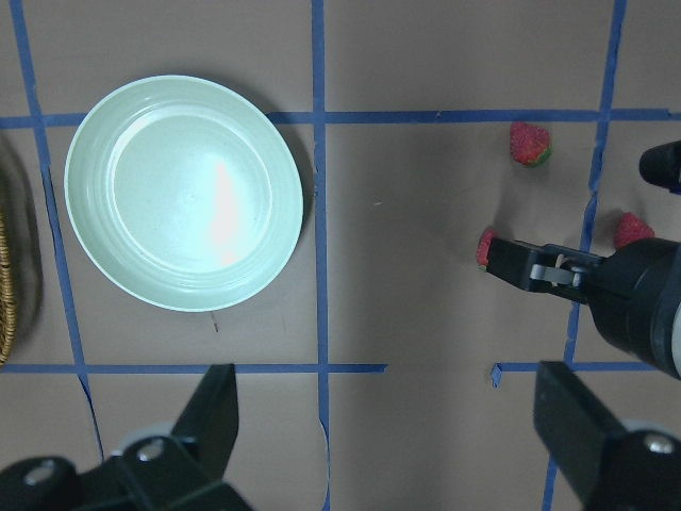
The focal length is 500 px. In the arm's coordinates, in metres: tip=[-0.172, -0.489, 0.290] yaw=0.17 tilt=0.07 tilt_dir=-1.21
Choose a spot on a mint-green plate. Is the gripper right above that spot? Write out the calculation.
Mint-green plate: pixel (183, 181)
Where the gripper would land: (364, 207)
Gap right in the image ≈ -0.155 m
Gap up in the image ≈ 0.027 m
Image right, in the arm's axes = (cos(yaw), sin(yaw)) = (cos(0.17), sin(0.17)) = (0.986, 0.169)
Image up, in the arm's axes = (-sin(yaw), cos(yaw)) = (-0.169, 0.986)
Move = gap right · image right + gap up · image up = -0.155 · (0.986, 0.169) + 0.027 · (-0.169, 0.986) = (-0.157, 0.000) m
Target = tip + move = (-0.172, -0.489) + (-0.157, 0.000) = (-0.329, -0.489) m
Distance to move = √((-0.157)² + 0.000²) = 0.157 m
Lined up (within 0.02 m)? 0.157 ≥ 0.02, so no
